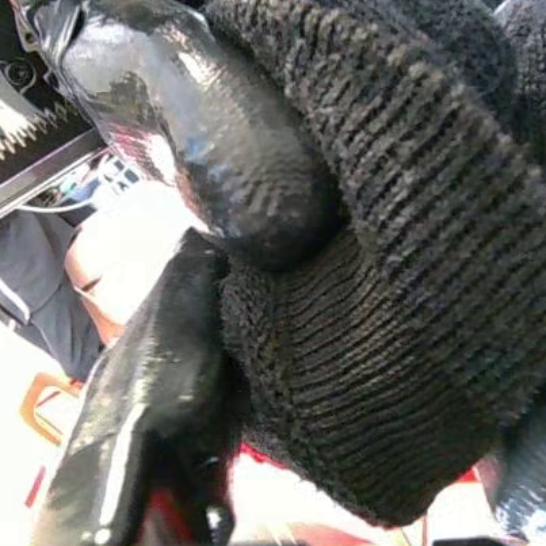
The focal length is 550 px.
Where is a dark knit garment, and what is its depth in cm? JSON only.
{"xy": [389, 354], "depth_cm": 5.5}
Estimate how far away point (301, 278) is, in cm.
6.2
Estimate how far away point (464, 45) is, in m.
0.06
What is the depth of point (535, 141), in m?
0.06
